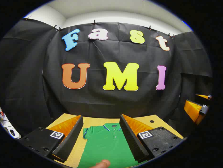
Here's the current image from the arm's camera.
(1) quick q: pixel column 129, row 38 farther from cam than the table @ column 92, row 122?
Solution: Yes
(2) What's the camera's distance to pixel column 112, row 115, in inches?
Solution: 27.8 in
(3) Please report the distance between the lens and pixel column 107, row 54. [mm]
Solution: 691 mm
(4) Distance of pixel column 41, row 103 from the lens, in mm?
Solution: 538 mm
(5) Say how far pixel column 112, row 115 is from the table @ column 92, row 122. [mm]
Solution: 216 mm
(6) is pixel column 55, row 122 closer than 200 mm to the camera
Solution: No
